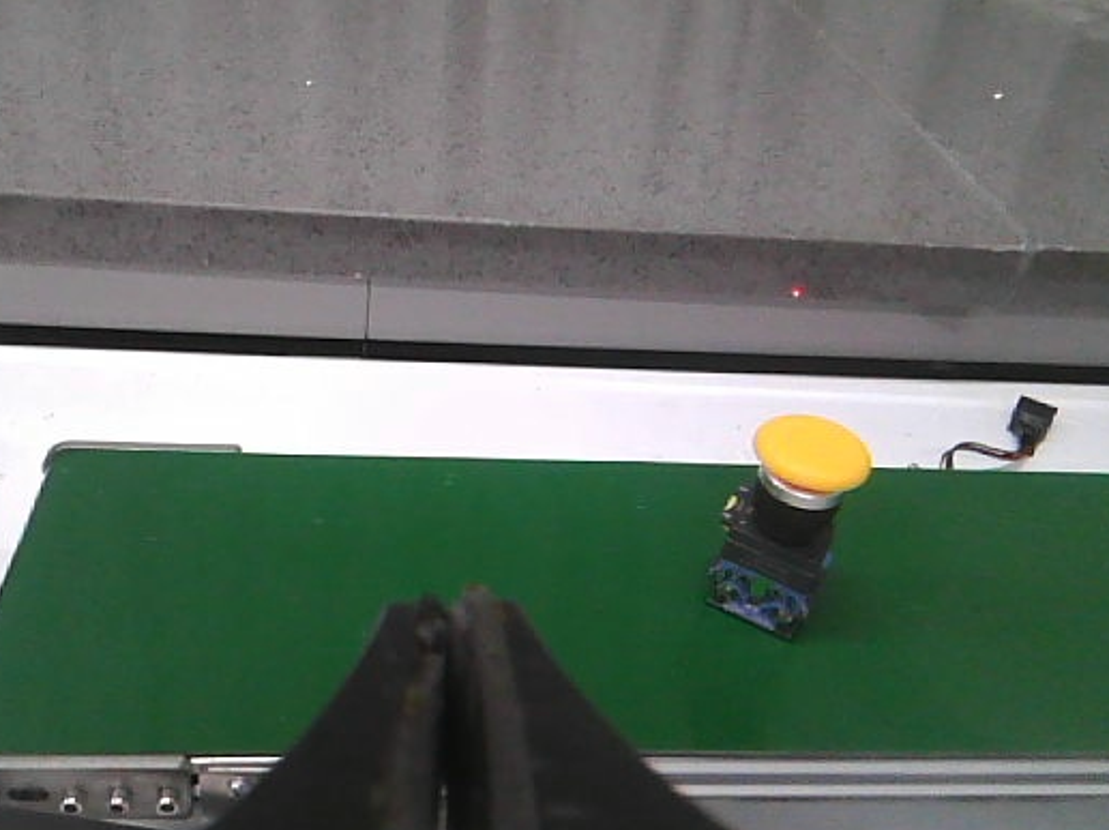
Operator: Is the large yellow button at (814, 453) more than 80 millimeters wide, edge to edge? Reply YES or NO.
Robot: NO
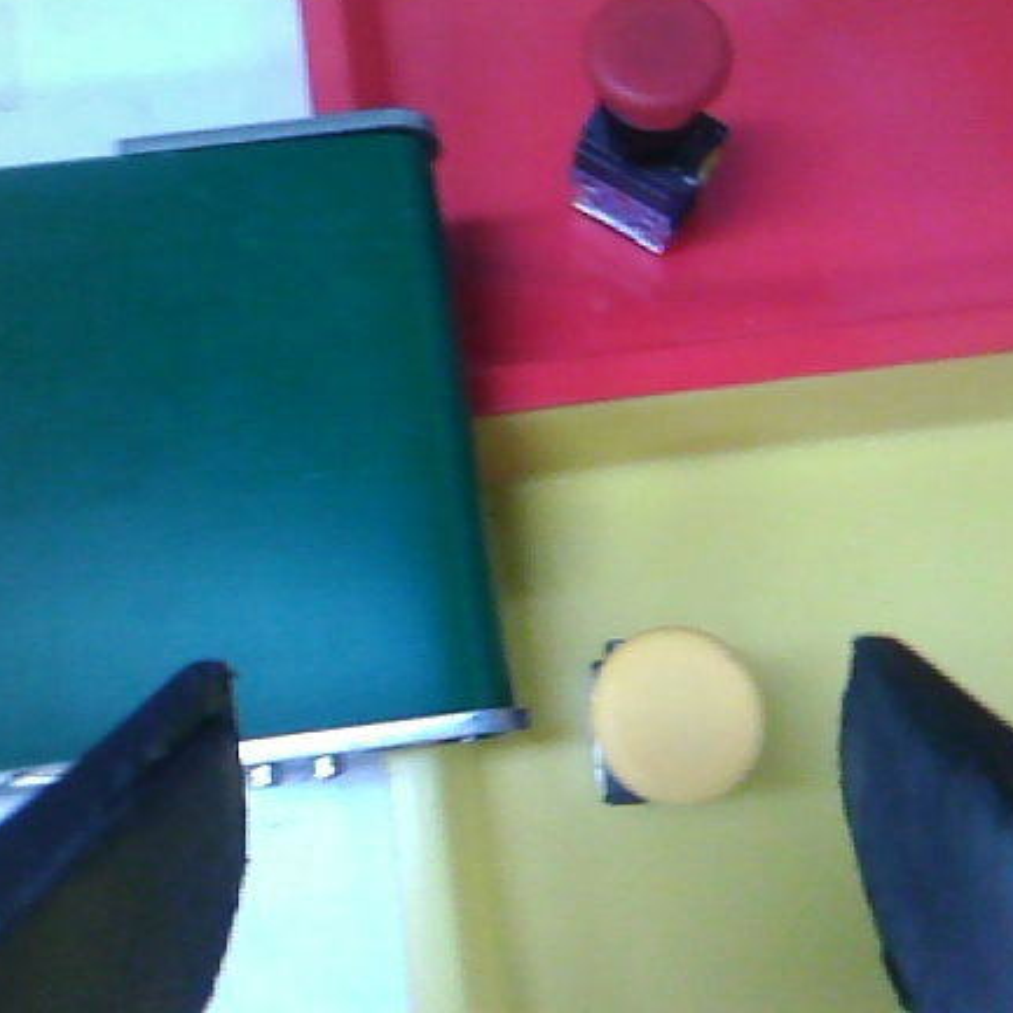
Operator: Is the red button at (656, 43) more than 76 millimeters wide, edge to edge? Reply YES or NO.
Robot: NO
